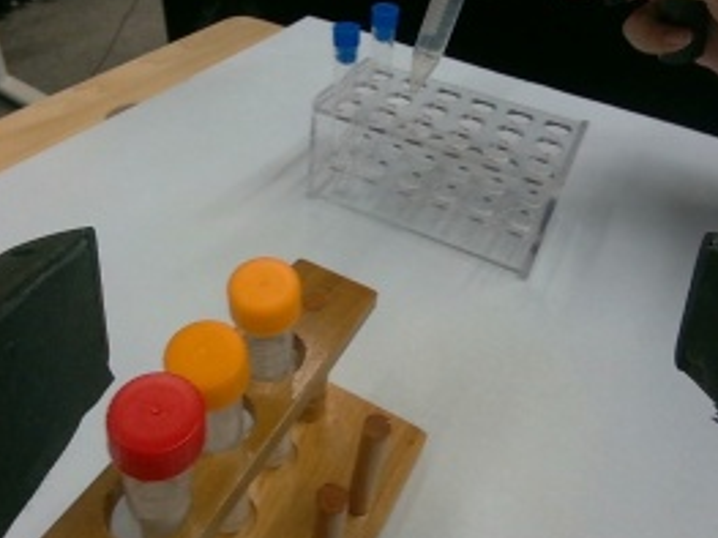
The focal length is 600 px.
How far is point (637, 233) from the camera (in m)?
0.402
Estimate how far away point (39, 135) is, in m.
0.480
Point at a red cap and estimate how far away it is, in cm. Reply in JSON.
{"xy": [156, 413], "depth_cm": 12.6}
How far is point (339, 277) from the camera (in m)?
0.229
